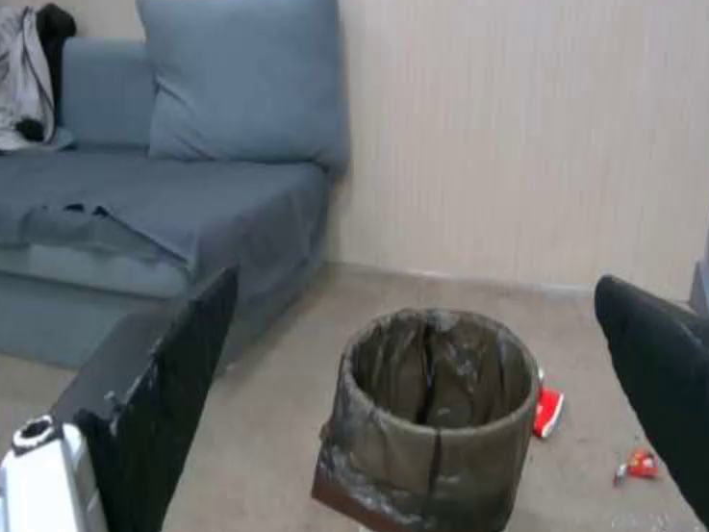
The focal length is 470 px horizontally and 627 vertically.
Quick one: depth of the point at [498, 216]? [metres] About 1.52 m
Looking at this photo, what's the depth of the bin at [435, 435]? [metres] About 0.47 m
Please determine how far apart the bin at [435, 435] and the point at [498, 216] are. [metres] About 1.14 m
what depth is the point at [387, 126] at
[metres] About 1.57 m
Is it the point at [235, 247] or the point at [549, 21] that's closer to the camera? The point at [235, 247]
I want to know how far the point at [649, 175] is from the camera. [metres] About 1.36 m
